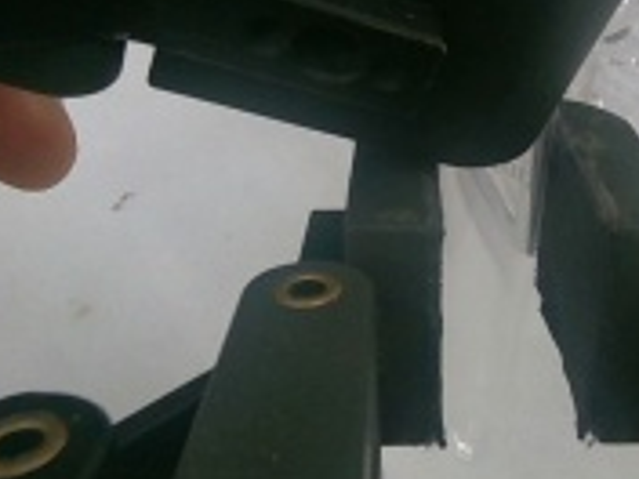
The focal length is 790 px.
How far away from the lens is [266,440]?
66mm

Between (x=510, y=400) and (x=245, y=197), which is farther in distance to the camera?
(x=245, y=197)

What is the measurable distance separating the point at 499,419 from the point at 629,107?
109 mm

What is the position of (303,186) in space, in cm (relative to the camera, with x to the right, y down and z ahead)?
(-0.4, -1.7, 25.3)

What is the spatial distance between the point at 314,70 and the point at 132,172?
183 mm

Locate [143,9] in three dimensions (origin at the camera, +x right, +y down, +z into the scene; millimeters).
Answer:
(-18, -24, 84)

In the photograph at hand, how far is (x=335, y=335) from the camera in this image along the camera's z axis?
0.257 ft

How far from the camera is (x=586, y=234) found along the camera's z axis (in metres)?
0.093

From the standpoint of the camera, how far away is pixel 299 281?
0.087m

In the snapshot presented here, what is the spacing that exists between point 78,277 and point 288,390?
0.177 meters

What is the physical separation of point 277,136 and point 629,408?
19.0cm

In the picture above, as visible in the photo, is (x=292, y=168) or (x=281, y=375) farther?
(x=292, y=168)

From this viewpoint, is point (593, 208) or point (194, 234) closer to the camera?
point (593, 208)

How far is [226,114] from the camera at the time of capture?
0.909ft

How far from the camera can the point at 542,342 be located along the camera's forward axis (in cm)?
20.9

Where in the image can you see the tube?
[491, 342]

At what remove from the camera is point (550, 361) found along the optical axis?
206mm

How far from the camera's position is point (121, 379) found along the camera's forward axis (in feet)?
0.702
